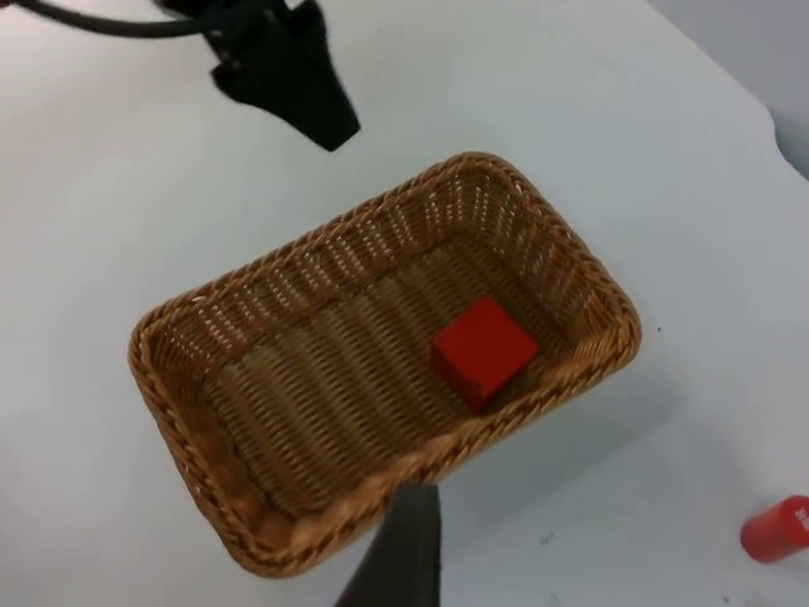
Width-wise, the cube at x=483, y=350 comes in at 5.9 cm.
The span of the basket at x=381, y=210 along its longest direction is 29.9 cm.
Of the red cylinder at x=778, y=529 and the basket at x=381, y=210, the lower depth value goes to the red cylinder.
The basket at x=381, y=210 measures 18.9 cm across.
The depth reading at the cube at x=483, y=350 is 48.8 cm.
